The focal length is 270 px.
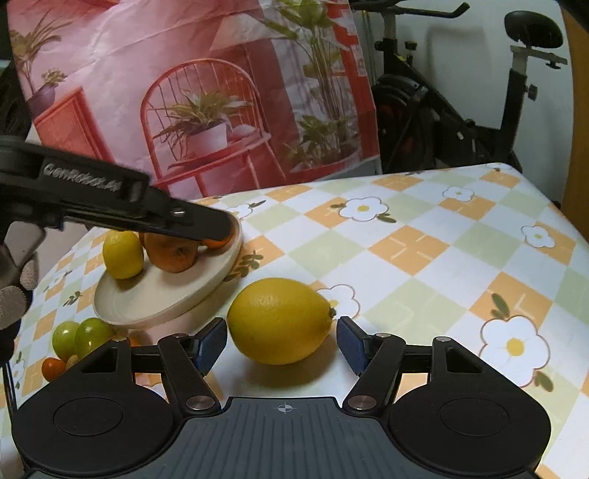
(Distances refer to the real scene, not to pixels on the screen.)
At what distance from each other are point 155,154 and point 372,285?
2.791ft

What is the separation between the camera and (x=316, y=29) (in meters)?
0.783

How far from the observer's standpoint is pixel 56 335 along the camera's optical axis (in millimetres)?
207

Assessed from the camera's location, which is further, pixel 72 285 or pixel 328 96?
pixel 328 96

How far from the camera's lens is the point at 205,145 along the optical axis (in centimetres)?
86.3

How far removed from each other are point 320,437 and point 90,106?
981 millimetres

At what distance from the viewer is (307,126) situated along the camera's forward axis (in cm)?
98.3

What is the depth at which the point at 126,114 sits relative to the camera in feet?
2.257

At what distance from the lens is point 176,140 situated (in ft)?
2.660

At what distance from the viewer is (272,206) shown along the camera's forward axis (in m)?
0.377

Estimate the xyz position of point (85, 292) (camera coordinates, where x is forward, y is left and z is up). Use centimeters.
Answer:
(34.4, 30.4, -5.3)

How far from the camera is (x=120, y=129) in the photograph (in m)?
0.702

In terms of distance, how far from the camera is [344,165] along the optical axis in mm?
1134

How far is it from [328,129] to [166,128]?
0.623 metres

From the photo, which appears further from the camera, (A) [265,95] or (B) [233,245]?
(A) [265,95]

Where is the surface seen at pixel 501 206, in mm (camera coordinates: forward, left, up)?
(237, -251, 59)

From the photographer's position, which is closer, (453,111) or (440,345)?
(440,345)

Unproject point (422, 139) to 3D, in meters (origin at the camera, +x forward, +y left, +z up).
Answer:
(0.995, -0.606, 0.512)

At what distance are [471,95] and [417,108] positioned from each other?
1.059 feet

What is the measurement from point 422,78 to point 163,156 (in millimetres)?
1035

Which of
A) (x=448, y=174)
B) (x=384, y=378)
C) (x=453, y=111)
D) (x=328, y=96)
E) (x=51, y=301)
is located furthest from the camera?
(x=328, y=96)

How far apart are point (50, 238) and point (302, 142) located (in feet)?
4.114

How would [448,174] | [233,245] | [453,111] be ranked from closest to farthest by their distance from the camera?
1. [233,245]
2. [448,174]
3. [453,111]
